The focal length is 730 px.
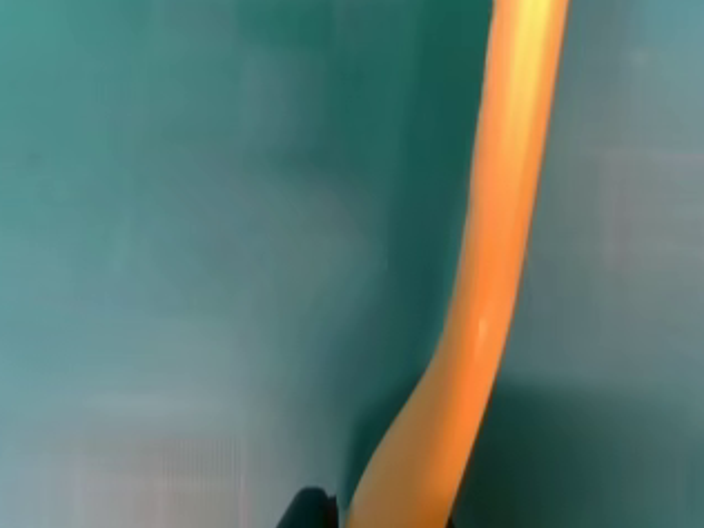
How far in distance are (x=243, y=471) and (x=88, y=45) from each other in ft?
0.22

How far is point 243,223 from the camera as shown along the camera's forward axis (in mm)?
104

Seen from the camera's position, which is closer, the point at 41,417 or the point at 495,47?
the point at 495,47

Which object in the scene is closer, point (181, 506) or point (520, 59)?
point (520, 59)

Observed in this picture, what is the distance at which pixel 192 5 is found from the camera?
3.92 inches

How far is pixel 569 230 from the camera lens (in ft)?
0.32

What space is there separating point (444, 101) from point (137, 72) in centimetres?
4.3

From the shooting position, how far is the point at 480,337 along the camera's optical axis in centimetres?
9.0

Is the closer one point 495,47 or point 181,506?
point 495,47

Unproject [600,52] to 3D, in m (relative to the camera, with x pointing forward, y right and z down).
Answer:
(0.094, 0.033, -0.028)

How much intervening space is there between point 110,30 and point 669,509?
0.344ft

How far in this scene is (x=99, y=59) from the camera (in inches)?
4.02

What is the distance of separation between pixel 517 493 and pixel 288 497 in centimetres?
3.4

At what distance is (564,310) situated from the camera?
10.0cm

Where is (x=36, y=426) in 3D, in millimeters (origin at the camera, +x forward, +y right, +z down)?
(113, -49, 25)

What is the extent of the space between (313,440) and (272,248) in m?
0.03

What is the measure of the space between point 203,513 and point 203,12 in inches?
2.91

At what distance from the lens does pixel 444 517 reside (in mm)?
78

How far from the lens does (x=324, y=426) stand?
0.349 ft

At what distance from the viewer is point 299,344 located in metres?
0.10

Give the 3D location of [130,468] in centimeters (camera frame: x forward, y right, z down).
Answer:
(11.2, -3.4, 3.2)
